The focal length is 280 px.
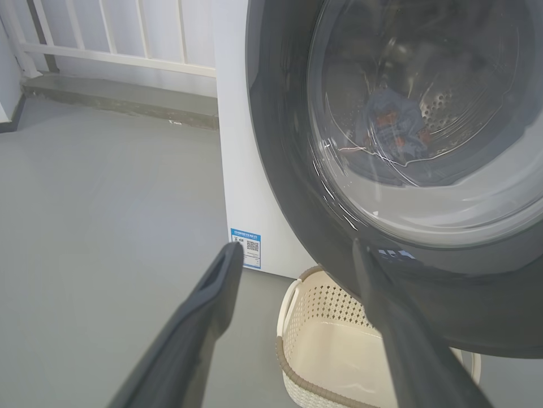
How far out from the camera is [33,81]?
1402mm

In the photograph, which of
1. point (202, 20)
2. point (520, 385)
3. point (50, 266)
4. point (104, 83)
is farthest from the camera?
point (104, 83)

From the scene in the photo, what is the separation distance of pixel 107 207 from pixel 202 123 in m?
0.56

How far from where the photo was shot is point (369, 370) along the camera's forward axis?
0.49m

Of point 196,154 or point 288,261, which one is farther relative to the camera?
point 196,154

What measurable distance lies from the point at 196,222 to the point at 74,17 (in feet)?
3.47

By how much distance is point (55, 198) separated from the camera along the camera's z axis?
86.9 cm

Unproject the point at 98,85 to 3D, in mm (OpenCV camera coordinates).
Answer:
(-820, -567, 1392)

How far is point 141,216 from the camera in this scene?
2.673 ft

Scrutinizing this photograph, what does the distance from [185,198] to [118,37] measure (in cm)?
81.0

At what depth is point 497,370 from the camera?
18.41 inches

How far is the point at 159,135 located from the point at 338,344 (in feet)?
3.45

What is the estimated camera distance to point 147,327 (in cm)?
55.6

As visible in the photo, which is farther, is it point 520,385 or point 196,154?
point 196,154

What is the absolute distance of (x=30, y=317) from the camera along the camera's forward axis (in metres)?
0.57

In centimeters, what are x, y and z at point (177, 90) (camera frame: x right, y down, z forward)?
(-44.4, -53.9, 136.8)

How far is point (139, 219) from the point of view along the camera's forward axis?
2.648 ft
